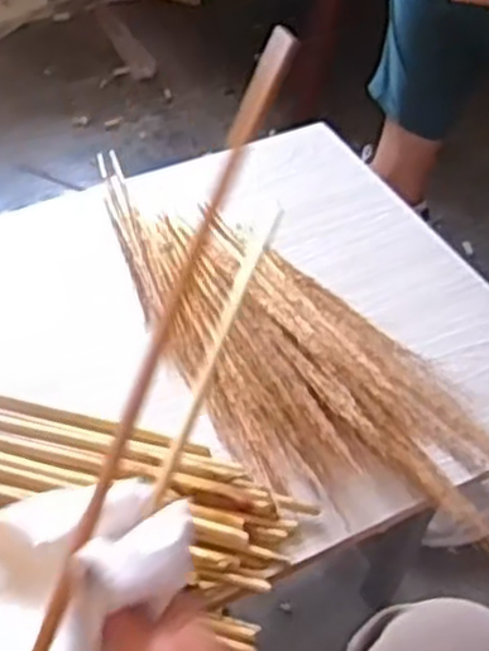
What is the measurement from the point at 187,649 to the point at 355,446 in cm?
33.7

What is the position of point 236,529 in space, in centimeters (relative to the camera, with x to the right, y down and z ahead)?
(-0.6, 14.3, 64.4)

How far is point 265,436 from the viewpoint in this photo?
2.340 feet

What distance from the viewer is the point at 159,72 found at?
1516mm

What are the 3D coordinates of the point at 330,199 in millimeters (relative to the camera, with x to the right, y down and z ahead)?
(85, -128, 927)

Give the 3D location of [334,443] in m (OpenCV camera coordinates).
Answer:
(0.065, 0.087, 0.682)

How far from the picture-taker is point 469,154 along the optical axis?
4.494 feet

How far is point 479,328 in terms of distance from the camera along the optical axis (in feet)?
2.717

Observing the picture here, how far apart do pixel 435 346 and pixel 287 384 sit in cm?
16.4

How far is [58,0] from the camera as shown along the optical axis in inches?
63.39

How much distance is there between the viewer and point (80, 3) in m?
1.596

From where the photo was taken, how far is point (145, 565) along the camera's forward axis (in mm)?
396

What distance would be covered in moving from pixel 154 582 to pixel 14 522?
2.77 inches

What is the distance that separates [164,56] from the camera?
1536 mm

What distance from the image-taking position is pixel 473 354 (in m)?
0.806

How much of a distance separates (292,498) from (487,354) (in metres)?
0.239
